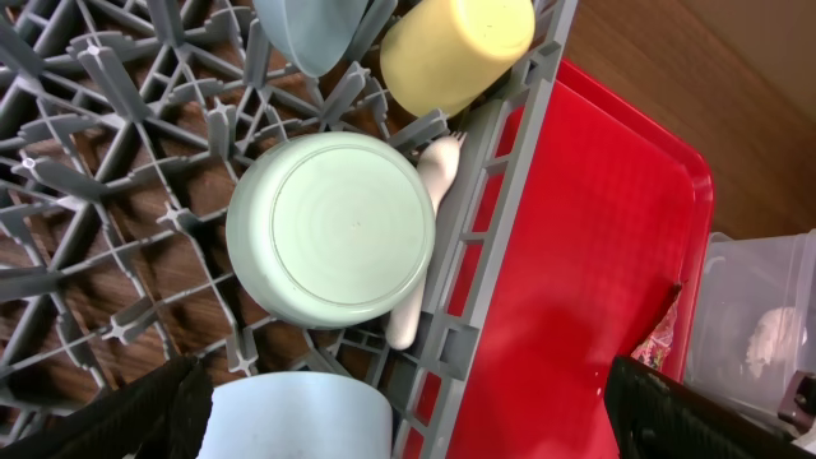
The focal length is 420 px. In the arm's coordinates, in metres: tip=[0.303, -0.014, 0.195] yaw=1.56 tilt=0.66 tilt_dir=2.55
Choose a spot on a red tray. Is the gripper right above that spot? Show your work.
Red tray: at (610, 228)
Going straight down, the gripper lands at: (311, 317)
Gap right in the picture ≈ 0.308 m
Gap up in the picture ≈ 0.063 m
Picture right, in the arm's axes = (cos(yaw), sin(yaw)) = (cos(1.56), sin(1.56)) = (0.011, 1.000)
Picture up, in the arm's axes = (-sin(yaw), cos(yaw)) = (-1.000, 0.011)
Move = gap right × picture right + gap up × picture up = 0.308 × (0.011, 1.000) + 0.063 × (-1.000, 0.011) = (-0.060, 0.309) m
New position = tip + move = (0.303, -0.014) + (-0.060, 0.309) = (0.243, 0.295) m
Length of the move = √((-0.060)² + 0.309²) = 0.315 m
Lined up (within 0.02 m)? 0.315 ≥ 0.02, so no
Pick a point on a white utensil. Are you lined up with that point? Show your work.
White utensil: at (437, 166)
Going straight down, the gripper lands at: (311, 317)
Gap right in the picture ≈ 0.096 m
Gap up in the picture ≈ 0.097 m
Picture right, in the arm's axes = (cos(yaw), sin(yaw)) = (cos(1.56), sin(1.56)) = (0.011, 1.000)
Picture up, in the arm's axes = (-sin(yaw), cos(yaw)) = (-1.000, 0.011)
Move = gap right × picture right + gap up × picture up = 0.096 × (0.011, 1.000) + 0.097 × (-1.000, 0.011) = (-0.096, 0.097) m
New position = tip + move = (0.303, -0.014) + (-0.096, 0.097) = (0.207, 0.083) m
Length of the move = √((-0.096)² + 0.097²) = 0.136 m
Lined up (within 0.02 m)? 0.136 ≥ 0.02, so no
